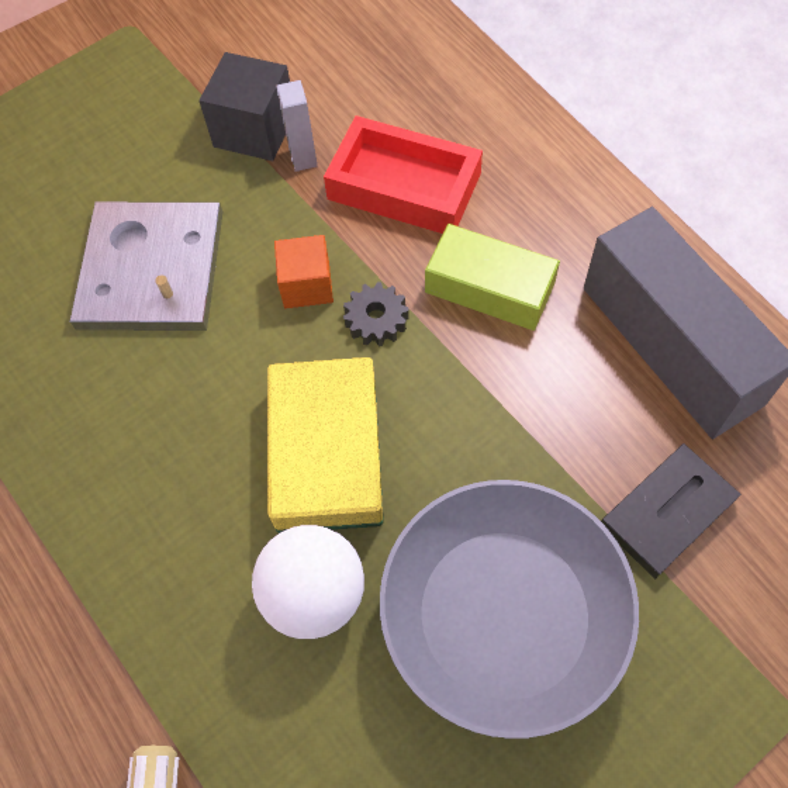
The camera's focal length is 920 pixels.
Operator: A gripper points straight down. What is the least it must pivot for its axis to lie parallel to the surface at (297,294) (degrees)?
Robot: 0
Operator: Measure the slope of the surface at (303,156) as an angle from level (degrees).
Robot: 90
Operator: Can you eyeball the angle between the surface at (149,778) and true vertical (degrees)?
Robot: 83
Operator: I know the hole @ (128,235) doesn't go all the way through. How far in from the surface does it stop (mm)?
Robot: 9
